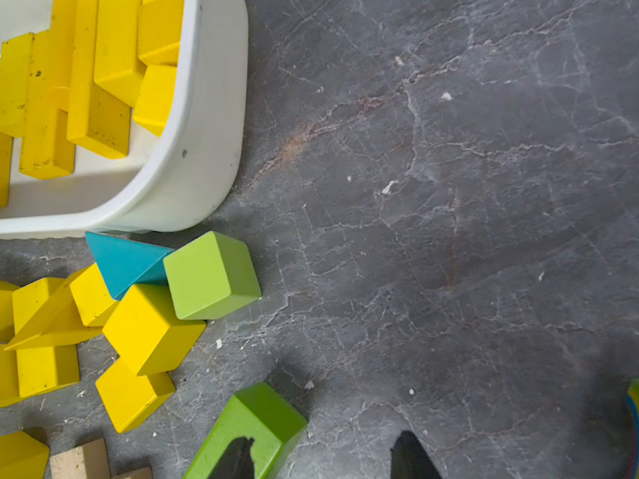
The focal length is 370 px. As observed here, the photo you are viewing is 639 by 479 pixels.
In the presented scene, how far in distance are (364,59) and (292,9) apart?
0.055 meters

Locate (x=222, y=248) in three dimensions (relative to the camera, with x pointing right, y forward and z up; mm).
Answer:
(-44, 166, -4)

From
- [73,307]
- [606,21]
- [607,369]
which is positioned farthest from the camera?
[73,307]

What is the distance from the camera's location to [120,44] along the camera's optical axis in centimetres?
20.3

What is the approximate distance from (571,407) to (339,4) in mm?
207

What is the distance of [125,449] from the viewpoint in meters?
0.196

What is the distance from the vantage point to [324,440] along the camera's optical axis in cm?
16.4

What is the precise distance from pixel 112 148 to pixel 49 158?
0.045 metres

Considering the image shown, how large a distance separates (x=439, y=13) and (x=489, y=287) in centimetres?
12.5

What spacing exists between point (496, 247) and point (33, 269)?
27.9cm

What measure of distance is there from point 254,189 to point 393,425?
0.422 ft

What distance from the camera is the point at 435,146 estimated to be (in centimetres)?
17.2

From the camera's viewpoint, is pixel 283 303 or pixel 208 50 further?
pixel 283 303

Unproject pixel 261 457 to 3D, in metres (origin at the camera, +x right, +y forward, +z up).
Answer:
(-0.023, 0.143, -0.082)

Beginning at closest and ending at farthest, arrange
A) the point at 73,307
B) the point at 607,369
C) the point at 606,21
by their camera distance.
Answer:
1. the point at 607,369
2. the point at 606,21
3. the point at 73,307

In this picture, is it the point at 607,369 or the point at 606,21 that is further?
the point at 606,21

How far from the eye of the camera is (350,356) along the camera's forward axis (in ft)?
0.549

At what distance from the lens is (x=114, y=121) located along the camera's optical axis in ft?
0.716

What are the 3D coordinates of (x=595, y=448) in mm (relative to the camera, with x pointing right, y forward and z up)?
(103, 133, -73)

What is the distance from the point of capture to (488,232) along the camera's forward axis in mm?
159

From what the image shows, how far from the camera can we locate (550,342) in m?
0.144

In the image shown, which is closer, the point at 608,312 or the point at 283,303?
the point at 608,312

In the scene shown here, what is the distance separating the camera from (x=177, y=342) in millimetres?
177
